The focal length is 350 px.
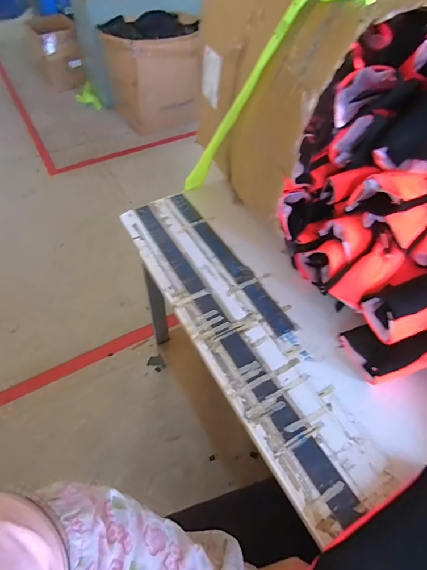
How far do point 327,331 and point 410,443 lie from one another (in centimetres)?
19.7

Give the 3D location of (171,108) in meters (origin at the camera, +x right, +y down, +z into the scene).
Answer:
(-0.292, -1.214, 2.352)

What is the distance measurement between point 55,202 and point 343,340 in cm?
199.2

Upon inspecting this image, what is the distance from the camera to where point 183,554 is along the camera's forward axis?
0.380m

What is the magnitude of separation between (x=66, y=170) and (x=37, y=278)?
0.828 metres

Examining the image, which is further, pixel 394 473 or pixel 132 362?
pixel 132 362

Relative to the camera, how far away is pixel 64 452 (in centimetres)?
120.1

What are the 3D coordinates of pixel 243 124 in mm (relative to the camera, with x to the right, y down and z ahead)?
(53, -285, 616)

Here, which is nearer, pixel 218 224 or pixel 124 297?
pixel 218 224

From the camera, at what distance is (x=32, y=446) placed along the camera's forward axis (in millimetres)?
1189

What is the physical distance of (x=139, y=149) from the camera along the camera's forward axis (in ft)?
7.142

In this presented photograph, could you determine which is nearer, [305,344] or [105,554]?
[105,554]

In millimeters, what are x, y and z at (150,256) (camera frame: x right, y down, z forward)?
(-133, -60, 733)

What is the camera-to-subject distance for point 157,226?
78.1cm

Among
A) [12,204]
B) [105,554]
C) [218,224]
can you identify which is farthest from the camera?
[12,204]

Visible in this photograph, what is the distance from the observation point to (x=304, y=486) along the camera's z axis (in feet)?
1.580

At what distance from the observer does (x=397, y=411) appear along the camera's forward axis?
55.0cm

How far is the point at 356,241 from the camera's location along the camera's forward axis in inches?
23.38

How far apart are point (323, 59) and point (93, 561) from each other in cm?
59.1

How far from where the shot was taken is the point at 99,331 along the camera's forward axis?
1.525 metres

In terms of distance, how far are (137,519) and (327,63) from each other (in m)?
0.562

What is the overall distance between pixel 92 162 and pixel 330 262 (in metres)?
2.035

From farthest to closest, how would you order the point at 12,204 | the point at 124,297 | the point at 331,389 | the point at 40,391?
1. the point at 12,204
2. the point at 124,297
3. the point at 40,391
4. the point at 331,389
